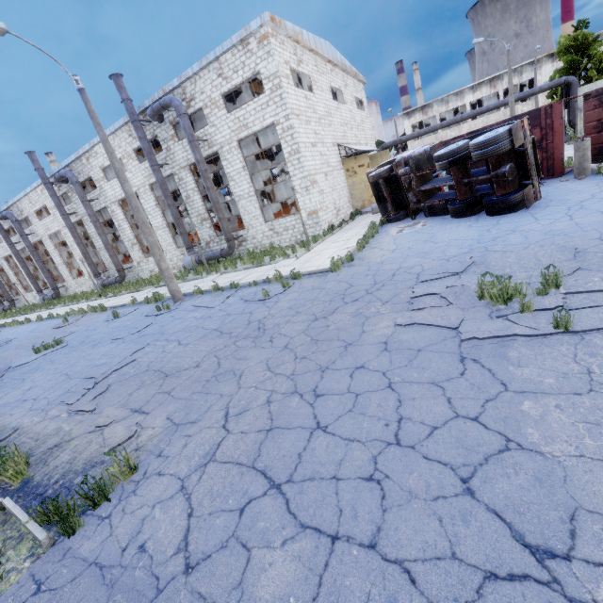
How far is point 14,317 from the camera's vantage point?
3303cm

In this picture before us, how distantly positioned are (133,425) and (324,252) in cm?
1063

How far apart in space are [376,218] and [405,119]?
1549 inches

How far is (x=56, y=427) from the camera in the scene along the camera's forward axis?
5.89 metres

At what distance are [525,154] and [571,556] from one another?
11.6 metres

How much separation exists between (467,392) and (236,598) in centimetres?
301

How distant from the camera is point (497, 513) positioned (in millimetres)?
2330

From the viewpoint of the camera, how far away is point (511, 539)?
7.09 feet

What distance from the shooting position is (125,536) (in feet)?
10.3

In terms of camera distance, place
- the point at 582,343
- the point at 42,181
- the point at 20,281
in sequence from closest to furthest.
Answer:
1. the point at 582,343
2. the point at 42,181
3. the point at 20,281

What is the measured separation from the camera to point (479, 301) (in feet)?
17.9

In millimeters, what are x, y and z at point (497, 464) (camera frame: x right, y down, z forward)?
(1746, 1445, 2680)

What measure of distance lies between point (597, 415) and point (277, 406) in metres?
3.53

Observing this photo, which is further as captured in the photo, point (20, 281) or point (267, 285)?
point (20, 281)

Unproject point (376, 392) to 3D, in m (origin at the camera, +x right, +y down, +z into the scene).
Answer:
(1.00, 1.22, 4.03)

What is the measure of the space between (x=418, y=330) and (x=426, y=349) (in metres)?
0.63

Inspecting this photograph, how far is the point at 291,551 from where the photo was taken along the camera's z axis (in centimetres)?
252

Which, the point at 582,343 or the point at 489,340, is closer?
the point at 582,343

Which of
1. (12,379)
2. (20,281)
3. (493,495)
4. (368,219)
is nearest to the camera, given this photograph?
(493,495)

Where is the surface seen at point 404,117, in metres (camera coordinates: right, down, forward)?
(16.54, -29.54, 48.34)

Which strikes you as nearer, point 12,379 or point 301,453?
point 301,453

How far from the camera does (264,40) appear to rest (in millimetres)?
15516

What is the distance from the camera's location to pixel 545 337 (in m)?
4.02
